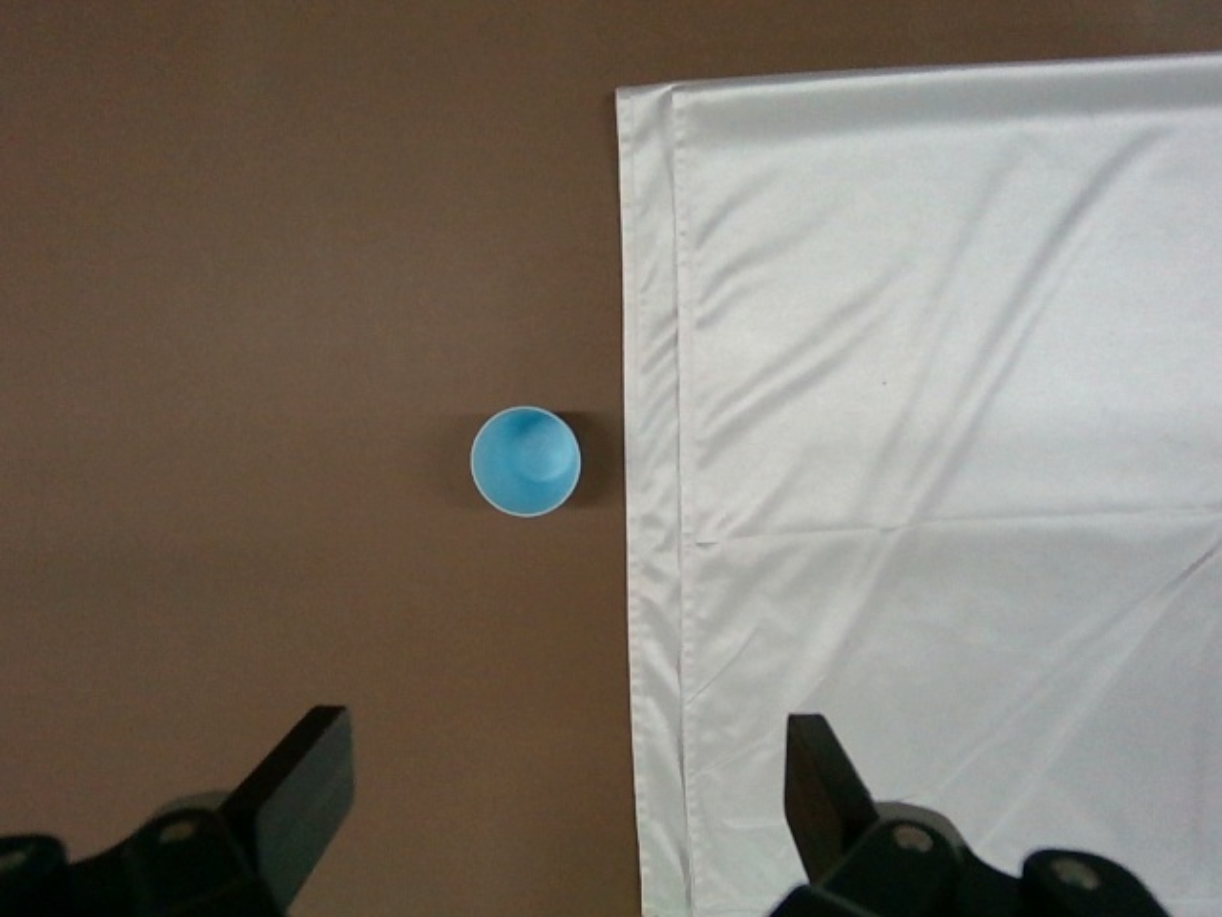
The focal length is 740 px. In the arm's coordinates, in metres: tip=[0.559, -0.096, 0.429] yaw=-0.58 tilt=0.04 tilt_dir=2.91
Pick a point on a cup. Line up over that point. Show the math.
Cup: at (526, 463)
Where the gripper would land: (627, 488)
Offset right in the image: about -0.081 m
Offset up in the image: about 0.021 m
Image right, in the arm's axes = (cos(yaw), sin(yaw)) = (cos(-0.58), sin(-0.58)) = (0.836, -0.548)
Image up, in the arm's axes = (-sin(yaw), cos(yaw)) = (0.548, 0.836)
Move = offset right * image right + offset up * image up = -0.081 * (0.836, -0.548) + 0.021 * (0.548, 0.836) = (-0.056, 0.062) m
Target = tip + move = (0.559, -0.096) + (-0.056, 0.062) = (0.503, -0.034) m
Distance to move = sqrt((-0.056)^2 + 0.062^2) = 0.084 m
Lined up to begin with (within 0.02 m)? 0.084 >= 0.02, so no
